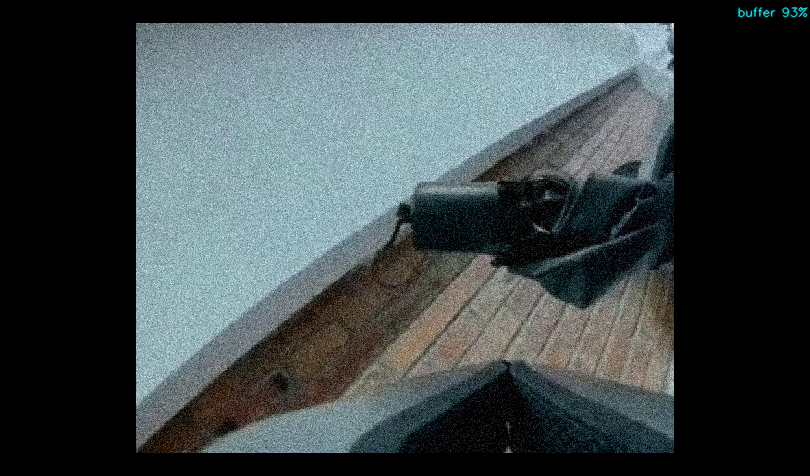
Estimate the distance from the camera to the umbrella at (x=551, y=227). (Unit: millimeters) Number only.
116

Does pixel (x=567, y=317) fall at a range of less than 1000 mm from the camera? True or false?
True.

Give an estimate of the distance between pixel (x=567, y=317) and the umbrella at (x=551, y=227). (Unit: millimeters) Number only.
535

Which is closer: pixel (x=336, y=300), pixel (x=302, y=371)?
pixel (x=302, y=371)

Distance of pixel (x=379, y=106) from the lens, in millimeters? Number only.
718

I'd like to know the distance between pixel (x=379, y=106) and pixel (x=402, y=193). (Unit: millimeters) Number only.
313

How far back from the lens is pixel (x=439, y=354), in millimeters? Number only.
500

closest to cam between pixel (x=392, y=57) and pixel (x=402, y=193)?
pixel (x=402, y=193)

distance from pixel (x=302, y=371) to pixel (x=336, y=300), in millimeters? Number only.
138

